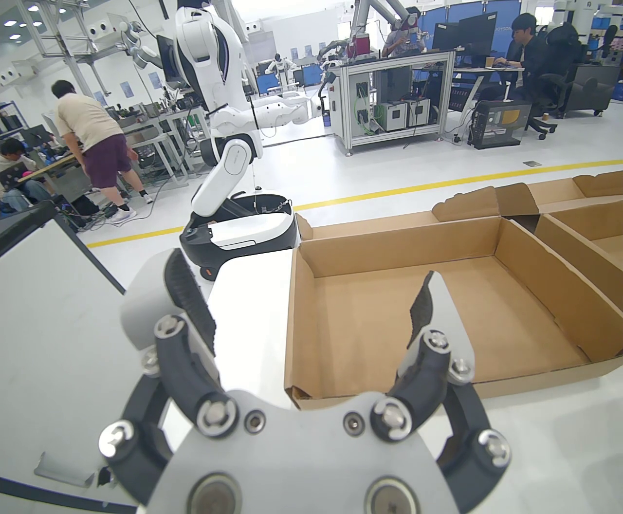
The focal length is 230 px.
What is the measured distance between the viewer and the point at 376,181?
2225 mm

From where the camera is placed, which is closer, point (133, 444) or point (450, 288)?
point (133, 444)

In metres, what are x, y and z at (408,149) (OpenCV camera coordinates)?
(1.226, -1.308, 2.684)

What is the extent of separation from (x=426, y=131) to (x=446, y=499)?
348.8 cm

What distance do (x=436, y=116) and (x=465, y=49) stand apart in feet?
2.28

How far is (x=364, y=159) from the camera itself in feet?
8.74

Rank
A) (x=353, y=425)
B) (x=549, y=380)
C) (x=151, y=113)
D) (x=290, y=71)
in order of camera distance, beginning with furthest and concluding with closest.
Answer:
1. (x=290, y=71)
2. (x=151, y=113)
3. (x=549, y=380)
4. (x=353, y=425)

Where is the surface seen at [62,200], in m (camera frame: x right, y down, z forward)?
(-2.861, -0.713, 2.564)

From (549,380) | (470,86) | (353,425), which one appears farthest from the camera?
(470,86)

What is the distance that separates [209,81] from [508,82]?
321.2cm

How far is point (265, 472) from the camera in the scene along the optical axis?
4.7 cm

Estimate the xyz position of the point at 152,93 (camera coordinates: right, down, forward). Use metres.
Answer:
(-2.809, -3.086, 4.075)

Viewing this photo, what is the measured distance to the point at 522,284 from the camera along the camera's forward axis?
11.96 inches

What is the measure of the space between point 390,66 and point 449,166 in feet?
4.11

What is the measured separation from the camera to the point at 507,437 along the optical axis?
0.630 ft

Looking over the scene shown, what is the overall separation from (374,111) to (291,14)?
3.08 metres

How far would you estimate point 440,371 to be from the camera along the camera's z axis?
7.3 centimetres

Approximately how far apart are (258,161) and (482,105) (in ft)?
8.79

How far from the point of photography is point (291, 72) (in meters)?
4.59

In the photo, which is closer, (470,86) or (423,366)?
(423,366)

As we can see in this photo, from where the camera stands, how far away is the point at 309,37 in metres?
4.16

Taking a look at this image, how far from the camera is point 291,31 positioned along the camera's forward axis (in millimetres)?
4142
